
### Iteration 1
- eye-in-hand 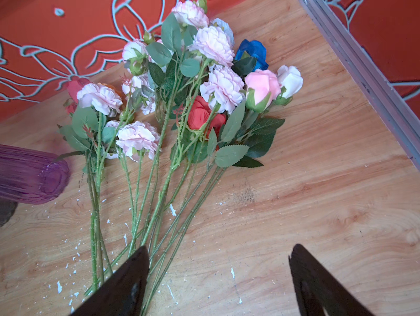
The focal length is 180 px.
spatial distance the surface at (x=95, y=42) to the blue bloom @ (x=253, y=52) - 43 centimetres
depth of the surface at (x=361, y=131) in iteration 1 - 26 centimetres
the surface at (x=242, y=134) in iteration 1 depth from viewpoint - 30 centimetres

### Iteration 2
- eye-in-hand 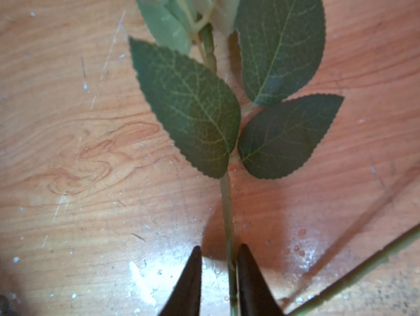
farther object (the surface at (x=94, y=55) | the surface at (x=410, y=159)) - the surface at (x=94, y=55)
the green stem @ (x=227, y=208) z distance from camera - 10 centimetres
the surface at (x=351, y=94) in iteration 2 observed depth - 8 centimetres
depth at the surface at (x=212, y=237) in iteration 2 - 10 centimetres
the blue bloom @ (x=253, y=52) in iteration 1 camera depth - 31 centimetres
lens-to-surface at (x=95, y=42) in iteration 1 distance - 48 centimetres
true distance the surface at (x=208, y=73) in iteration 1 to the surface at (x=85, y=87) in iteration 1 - 24 centimetres
